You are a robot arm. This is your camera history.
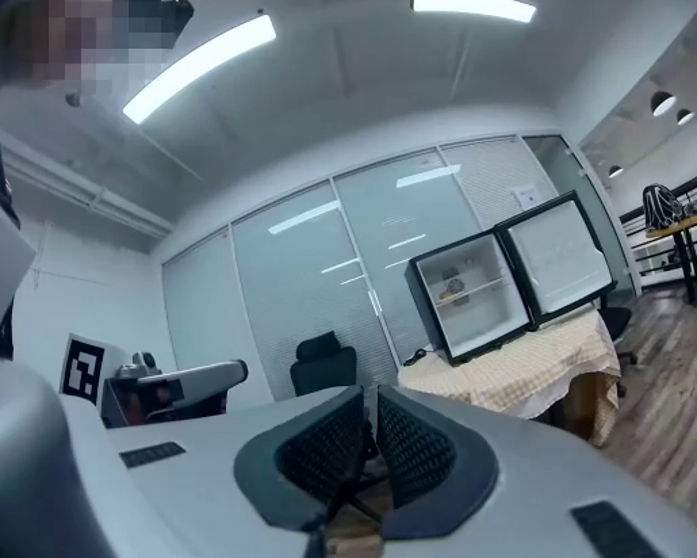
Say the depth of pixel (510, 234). About 0.69 m from the camera.
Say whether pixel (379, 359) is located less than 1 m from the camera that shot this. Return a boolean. false
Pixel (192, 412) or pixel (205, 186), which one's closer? Pixel (192, 412) is closer.
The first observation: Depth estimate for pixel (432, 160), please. 1.74 m.
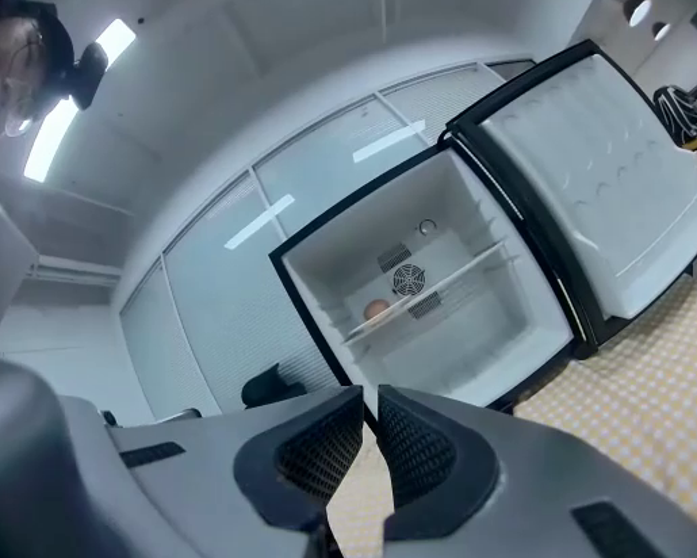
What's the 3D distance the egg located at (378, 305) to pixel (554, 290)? ~0.33 m
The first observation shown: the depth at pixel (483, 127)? Approximately 1.72 m.
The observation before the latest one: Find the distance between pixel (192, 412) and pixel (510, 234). Just about 1.03 m.
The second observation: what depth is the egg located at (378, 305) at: I'd say 0.41 m.
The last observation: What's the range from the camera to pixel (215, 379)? Estimated at 1.25 m.
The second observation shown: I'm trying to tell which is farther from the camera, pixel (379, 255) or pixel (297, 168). Pixel (297, 168) is more distant.
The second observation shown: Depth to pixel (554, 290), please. 0.25 m from the camera.
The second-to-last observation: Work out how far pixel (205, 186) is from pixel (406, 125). approx 2.37 m
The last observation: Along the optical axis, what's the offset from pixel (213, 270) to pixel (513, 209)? Looks like -1.08 m.
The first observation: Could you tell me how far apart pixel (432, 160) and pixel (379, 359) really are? Somewhere around 1.89 m.
